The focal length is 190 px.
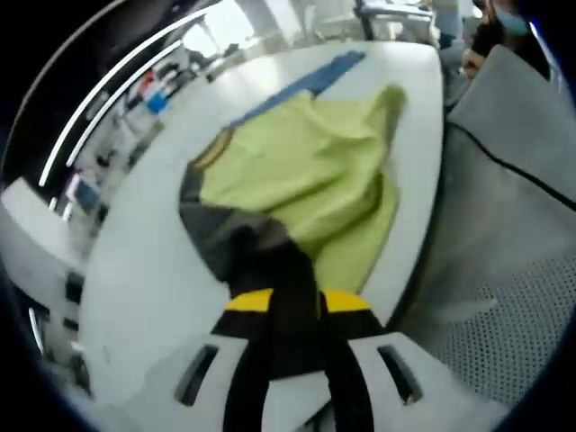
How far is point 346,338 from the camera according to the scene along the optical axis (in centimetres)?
6.1

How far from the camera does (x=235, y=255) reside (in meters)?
0.182

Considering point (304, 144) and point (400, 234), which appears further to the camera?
point (304, 144)

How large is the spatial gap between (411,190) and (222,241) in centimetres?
20.4

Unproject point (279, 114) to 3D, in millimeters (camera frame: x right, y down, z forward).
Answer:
(-29, -179, 326)

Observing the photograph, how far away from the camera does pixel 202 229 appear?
0.223 m

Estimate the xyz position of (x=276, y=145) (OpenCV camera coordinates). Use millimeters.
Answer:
(-28, -99, 278)

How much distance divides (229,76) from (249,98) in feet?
1.855

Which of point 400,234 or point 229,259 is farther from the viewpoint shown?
point 229,259

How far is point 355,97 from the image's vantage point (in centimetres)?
28.2

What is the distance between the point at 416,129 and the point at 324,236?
0.192 meters

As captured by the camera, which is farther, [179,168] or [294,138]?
[179,168]

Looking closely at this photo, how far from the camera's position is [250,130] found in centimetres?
33.9

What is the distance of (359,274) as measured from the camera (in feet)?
0.490

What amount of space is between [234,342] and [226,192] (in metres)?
0.232

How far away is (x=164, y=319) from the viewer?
204mm

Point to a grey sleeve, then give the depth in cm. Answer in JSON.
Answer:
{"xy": [212, 229], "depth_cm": 21.1}

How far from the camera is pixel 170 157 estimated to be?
480mm
